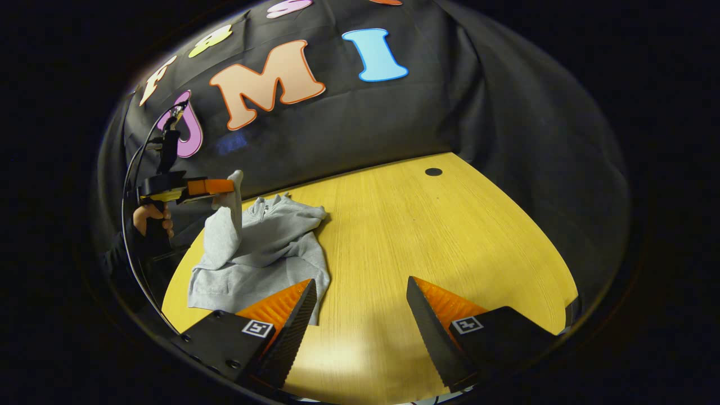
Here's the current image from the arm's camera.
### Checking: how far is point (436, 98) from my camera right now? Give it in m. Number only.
0.452

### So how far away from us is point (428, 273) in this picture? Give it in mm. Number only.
255

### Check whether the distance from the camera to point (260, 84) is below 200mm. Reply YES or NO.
NO.

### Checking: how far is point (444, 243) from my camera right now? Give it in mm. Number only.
292

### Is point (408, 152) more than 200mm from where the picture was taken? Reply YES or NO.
YES.

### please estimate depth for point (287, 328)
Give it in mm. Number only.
70

